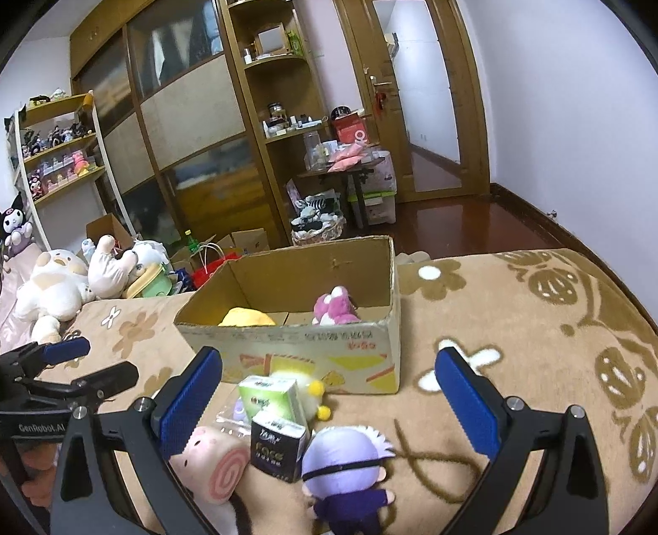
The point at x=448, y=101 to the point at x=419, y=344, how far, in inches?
75.3 in
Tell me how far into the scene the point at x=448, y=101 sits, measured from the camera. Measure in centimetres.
145.4 cm
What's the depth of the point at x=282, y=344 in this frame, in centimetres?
22.3 cm
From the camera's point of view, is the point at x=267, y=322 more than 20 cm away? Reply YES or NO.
YES
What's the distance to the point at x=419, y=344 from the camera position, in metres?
0.285 m
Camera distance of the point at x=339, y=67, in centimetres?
138.6 cm
